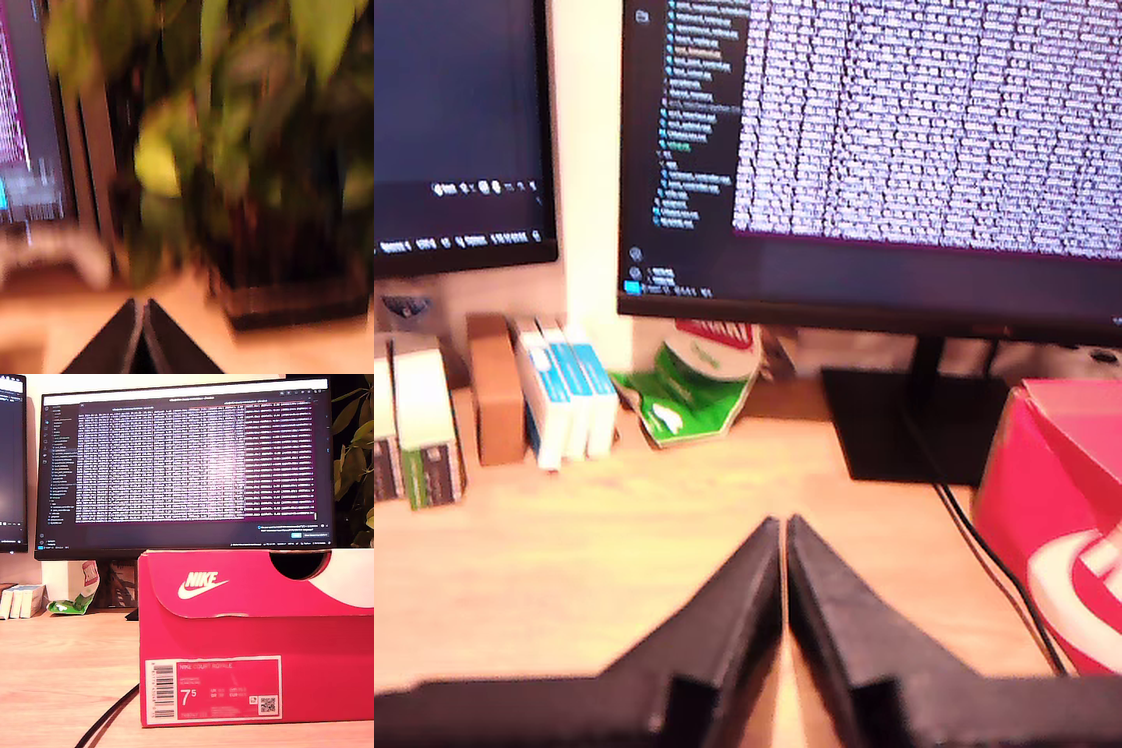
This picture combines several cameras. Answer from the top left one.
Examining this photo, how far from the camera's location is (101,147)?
602 mm

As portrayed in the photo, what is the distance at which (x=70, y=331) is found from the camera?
0.551m

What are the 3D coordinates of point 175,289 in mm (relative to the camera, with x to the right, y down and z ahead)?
(-12, 106, 609)

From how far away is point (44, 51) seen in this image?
461 millimetres

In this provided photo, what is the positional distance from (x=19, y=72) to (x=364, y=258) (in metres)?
0.346

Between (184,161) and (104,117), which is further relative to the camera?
(104,117)

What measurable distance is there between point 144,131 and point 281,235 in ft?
0.568

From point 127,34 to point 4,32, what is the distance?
0.127m

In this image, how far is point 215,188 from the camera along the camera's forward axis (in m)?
0.500

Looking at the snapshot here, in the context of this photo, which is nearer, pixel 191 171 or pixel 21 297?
pixel 191 171

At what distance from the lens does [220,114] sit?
45.5 cm

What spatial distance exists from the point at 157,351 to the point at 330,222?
20.14 inches

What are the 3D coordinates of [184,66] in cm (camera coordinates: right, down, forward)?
(-0.3, -11.9, 58.1)

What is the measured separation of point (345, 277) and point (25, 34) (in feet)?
1.157

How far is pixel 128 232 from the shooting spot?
0.570 metres

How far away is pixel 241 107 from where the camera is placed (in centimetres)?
44.5

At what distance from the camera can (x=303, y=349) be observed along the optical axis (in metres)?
0.503

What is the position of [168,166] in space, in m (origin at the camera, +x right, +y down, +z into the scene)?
(-0.015, -0.017, 0.478)

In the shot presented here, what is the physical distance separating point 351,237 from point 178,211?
0.184m

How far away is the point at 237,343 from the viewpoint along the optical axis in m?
0.517
